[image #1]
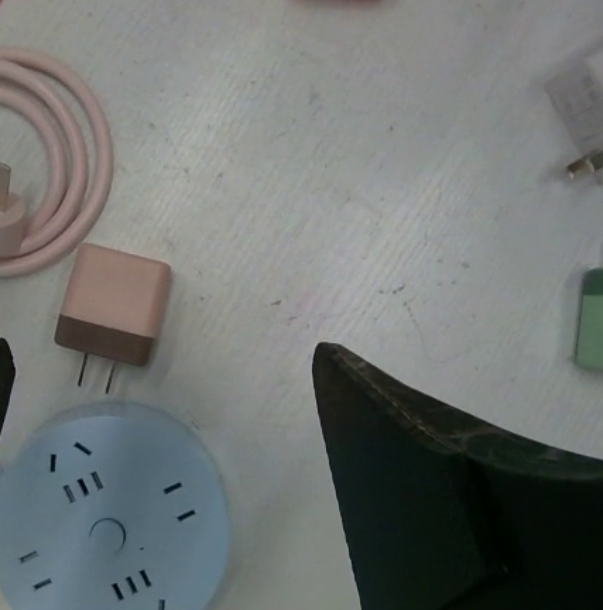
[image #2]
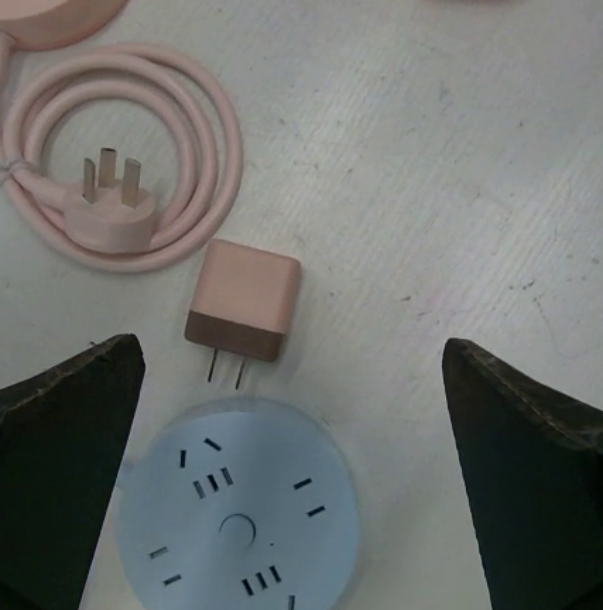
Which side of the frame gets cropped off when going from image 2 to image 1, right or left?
left
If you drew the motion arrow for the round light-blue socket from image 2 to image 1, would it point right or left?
left
